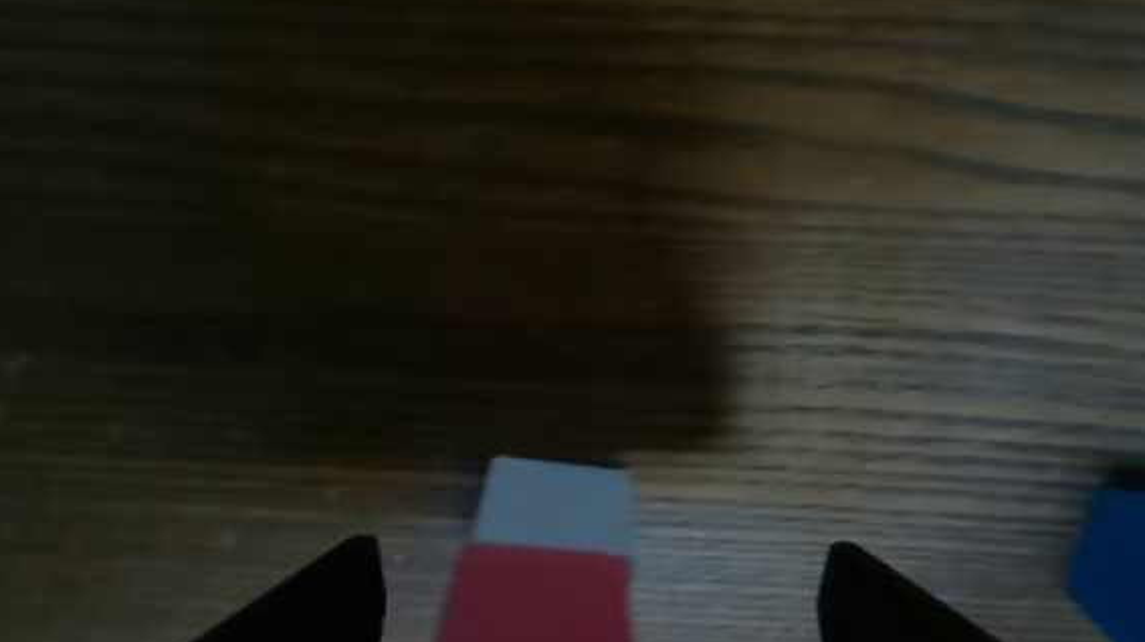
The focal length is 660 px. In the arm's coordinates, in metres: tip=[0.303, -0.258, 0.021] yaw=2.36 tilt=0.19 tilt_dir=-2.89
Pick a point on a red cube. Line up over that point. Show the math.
Red cube: pixel (534, 620)
Spot straight below the gripper: (595, 580)
Offset right in the image ≈ -0.008 m
Offset up in the image ≈ 0.003 m
Image right, in the arm's axes = (cos(yaw), sin(yaw)) = (cos(2.36), sin(2.36)) = (-0.710, 0.704)
Image up, in the arm's axes = (-sin(yaw), cos(yaw)) = (-0.704, -0.710)
Move = offset right · image right + offset up · image up = -0.008 · (-0.710, 0.704) + 0.003 · (-0.704, -0.710) = (0.004, -0.008) m
Target = tip + move = (0.303, -0.258) + (0.004, -0.008) = (0.307, -0.266) m
Distance to move = √(0.004² + (-0.008)²) = 0.009 m
Lined up to begin with (within 0.02 m)? 0.009 < 0.02, so yes
